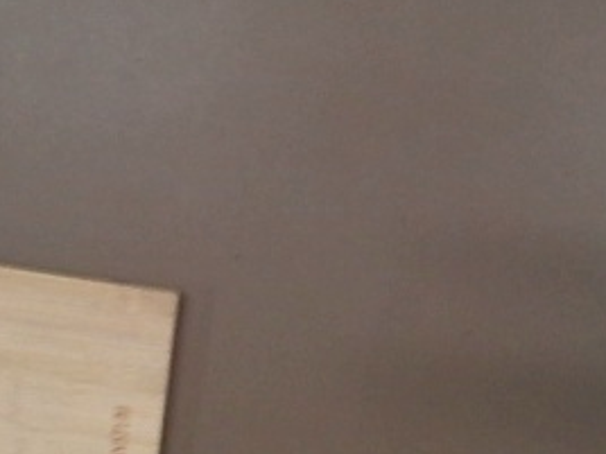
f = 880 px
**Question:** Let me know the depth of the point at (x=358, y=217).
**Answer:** 23.6 inches.

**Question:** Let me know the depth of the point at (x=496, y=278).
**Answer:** 23.7 inches.

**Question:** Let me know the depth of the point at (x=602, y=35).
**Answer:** 23.0 inches.

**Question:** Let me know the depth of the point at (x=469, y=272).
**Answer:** 23.7 inches.

